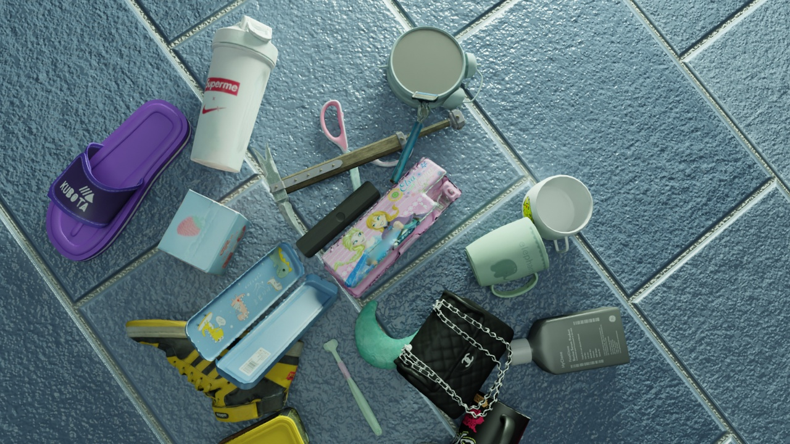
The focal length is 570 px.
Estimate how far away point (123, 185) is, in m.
0.77
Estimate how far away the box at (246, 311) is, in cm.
77.0
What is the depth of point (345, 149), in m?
0.87
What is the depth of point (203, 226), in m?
0.76
